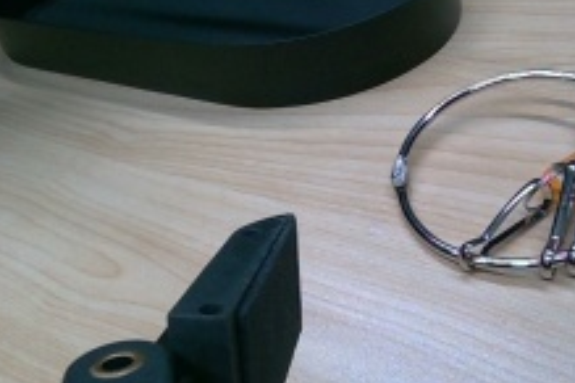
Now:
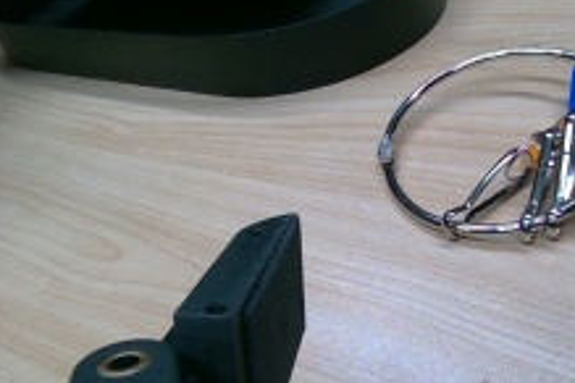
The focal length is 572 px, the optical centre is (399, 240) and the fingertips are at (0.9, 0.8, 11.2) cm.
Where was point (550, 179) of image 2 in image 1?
[572, 214]
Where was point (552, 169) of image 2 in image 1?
[574, 202]
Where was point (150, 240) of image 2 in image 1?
[152, 257]
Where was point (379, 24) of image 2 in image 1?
[394, 37]
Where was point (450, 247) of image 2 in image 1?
[466, 280]
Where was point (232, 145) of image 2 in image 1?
[239, 159]
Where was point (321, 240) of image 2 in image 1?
[331, 266]
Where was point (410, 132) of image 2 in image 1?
[424, 154]
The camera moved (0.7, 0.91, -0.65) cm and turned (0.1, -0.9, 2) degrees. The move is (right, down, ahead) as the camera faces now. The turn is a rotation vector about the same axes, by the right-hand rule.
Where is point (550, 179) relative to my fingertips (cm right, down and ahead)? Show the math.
Match in image 1: (572, 214)
Lens distortion: small
Corrected for the turn = (572, 214) rotated by (-0.1, 0.9, -2) degrees = (581, 209)
Parallax in x = 581 - 550 = 31 px
Pixels from centre = 581 - 399 = 182 px
Depth = (focal length * move right - pixels from centre * move ahead) / parallax = (572 * 0.7 - 182 * (-0.65)) / 31 = (400.4 - (-118.3)) / 31 = 518.7 / 31 = 16.7 cm
Right of the camera = (x - centre x) * depth / focal length = (550 - 399) * 16.7 / 572 = 4.4 cm
Down from the camera = (y - centre y) * depth / focal length = (179 - 240) * 16.7 / 572 = -1.8 cm
From the fingertips = (right, down, depth) - fingertips = (4.4, -1.8, 16.7) - (0.9, 0.8, 11.2) = (3.5, -2.6, 5.5) cm
Is that point where the fingertips would close? no
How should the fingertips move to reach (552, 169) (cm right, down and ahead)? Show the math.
Match in image 1: (574, 202)
Lens distortion: small
Corrected for the turn = (574, 202) rotated by (-0.1, 0.9, -2) degrees = (582, 197)
Parallax in x = 582 - 552 = 30 px
Pixels from centre = 582 - 399 = 183 px
Depth = (focal length * move right - pixels from centre * move ahead) / parallax = (572 * 0.7 - 183 * (-0.65)) / 30 = (400.4 - (-118.95)) / 30 = 519.35 / 30 = 17.3 cm
Right of the camera = (x - centre x) * depth / focal length = (552 - 399) * 17.3 / 572 = 4.6 cm
Down from the camera = (y - centre y) * depth / focal length = (169 - 240) * 17.3 / 572 = -2.1 cm
From the fingertips = (right, down, depth) - fingertips = (4.6, -2.1, 17.3) - (0.9, 0.8, 11.2) = (3.7, -2.9, 6.1) cm
Is that point where the fingertips would close? no
